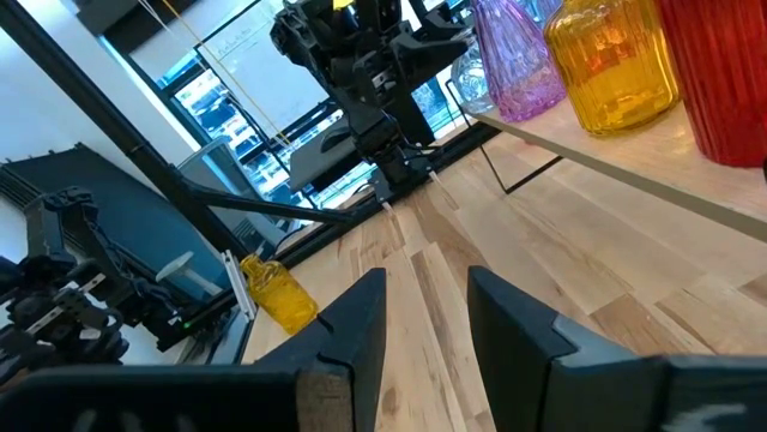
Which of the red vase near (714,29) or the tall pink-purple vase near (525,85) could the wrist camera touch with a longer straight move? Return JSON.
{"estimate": "the tall pink-purple vase"}
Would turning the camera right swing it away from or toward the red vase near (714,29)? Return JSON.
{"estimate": "toward"}
